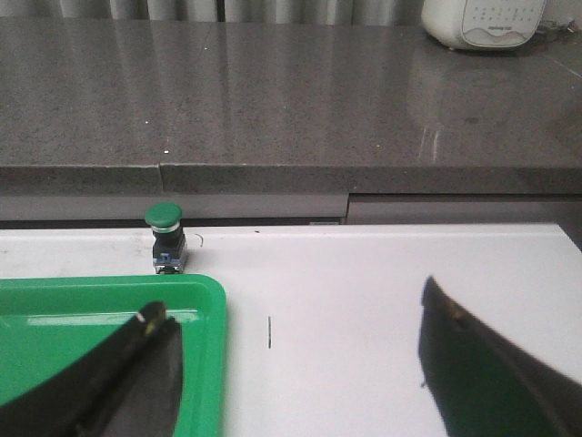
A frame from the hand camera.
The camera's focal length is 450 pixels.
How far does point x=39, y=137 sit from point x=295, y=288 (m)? Just about 0.364 m.
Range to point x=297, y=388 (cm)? Its depth is about 39.5 cm.
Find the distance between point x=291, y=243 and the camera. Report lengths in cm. Depth: 55.3 cm.
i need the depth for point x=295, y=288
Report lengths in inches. I'd estimate 19.3 in.
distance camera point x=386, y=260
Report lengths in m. About 0.532 m.
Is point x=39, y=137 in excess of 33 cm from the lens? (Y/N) Y.
